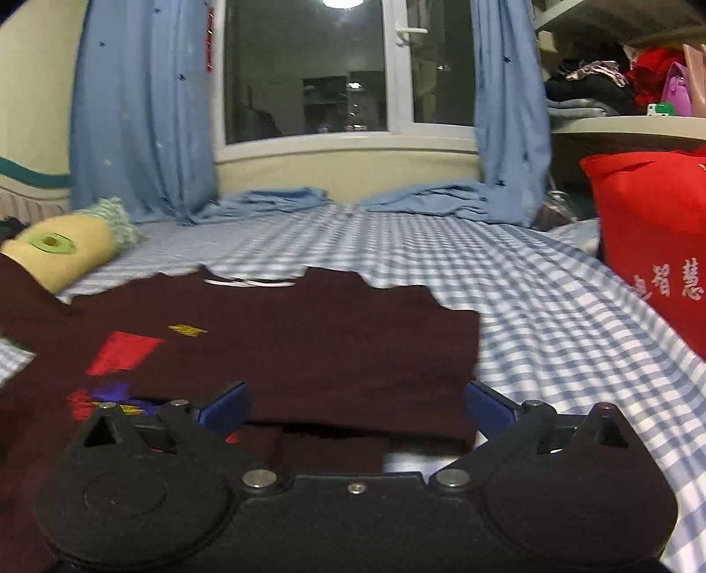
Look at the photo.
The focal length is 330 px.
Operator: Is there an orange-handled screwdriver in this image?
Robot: no
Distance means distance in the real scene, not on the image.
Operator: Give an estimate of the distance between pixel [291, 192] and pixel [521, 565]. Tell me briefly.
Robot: 54.5 in
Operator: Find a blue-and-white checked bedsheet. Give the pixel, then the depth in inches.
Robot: [529, 318], 16.0 in
